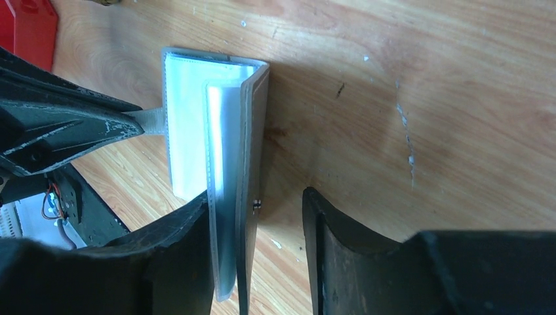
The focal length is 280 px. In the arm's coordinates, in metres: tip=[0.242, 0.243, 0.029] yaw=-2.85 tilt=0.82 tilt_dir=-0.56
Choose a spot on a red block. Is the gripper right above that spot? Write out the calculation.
Red block: pixel (27, 16)
Where the gripper would land: (280, 180)
Offset right in the image ≈ -0.266 m
Offset up in the image ≈ 0.112 m
Image right, in the arm's axes = (cos(yaw), sin(yaw)) = (cos(-2.85), sin(-2.85)) = (-0.958, -0.287)
Image up, in the arm's axes = (-sin(yaw), cos(yaw)) = (0.287, -0.958)
Move = offset right × image right + offset up × image up = -0.266 × (-0.958, -0.287) + 0.112 × (0.287, -0.958) = (0.287, -0.031) m
New position = tip + move = (0.242, 0.243) + (0.287, -0.031) = (0.529, 0.212) m
Length of the move = √(0.287² + (-0.031)²) = 0.289 m
Lined up (within 0.02 m)? 0.289 ≥ 0.02, so no
